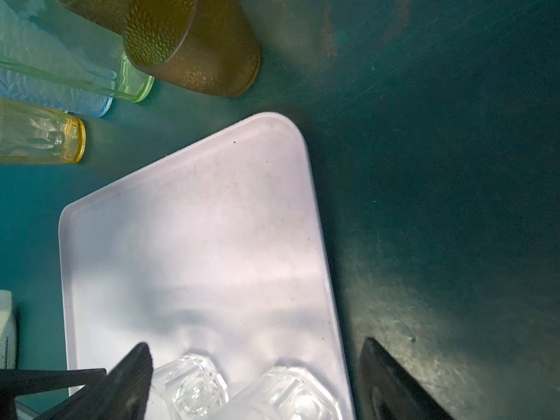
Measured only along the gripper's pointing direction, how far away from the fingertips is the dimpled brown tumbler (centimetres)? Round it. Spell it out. Eleven centimetres.
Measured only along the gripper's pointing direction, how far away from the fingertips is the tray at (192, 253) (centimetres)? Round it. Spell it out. Thirteen centimetres.
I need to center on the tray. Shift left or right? Left.
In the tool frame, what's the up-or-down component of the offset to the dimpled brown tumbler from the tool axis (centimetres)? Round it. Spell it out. Ten centimetres up.
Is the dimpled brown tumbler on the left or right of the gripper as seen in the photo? Left.
